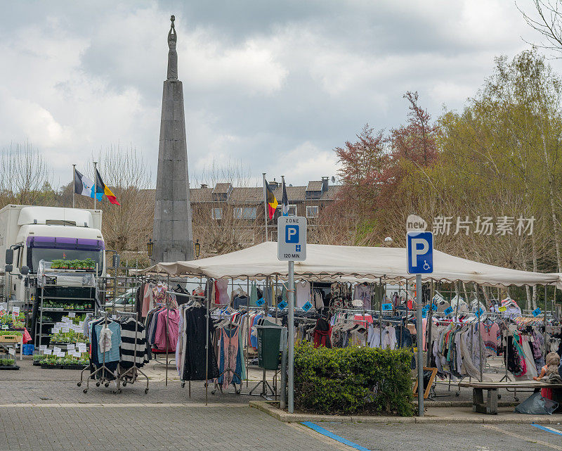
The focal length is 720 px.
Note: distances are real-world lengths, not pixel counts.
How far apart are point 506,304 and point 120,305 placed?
42.1 feet

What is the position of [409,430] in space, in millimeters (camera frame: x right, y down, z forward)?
(1756, 2795, 9766)

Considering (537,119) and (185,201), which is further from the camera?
(537,119)

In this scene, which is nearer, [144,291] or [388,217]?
[144,291]

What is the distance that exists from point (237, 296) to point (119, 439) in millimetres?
11974

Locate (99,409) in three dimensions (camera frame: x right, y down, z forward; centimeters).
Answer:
(-264, 266, 1041)

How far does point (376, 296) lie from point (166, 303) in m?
10.3

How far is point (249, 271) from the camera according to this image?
455 inches

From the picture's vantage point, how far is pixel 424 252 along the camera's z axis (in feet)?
34.2

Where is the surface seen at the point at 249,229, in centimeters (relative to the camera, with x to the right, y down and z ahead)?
(-190, 25, 4259)

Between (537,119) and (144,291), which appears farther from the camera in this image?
(537,119)

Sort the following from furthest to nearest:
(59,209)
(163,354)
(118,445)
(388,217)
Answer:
(388,217) > (59,209) > (163,354) > (118,445)

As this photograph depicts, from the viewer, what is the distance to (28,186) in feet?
139

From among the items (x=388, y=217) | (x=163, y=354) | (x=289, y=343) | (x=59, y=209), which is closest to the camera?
(x=289, y=343)

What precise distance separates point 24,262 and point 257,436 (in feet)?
43.7

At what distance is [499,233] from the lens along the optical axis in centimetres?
3080

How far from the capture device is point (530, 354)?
1395 cm

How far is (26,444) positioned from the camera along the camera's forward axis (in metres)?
7.86

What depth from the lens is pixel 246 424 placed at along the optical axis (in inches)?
380

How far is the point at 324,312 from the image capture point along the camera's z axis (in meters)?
16.7

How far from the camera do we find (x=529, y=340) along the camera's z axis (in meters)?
13.9

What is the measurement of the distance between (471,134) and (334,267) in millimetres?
24207

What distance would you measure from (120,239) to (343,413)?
3258cm
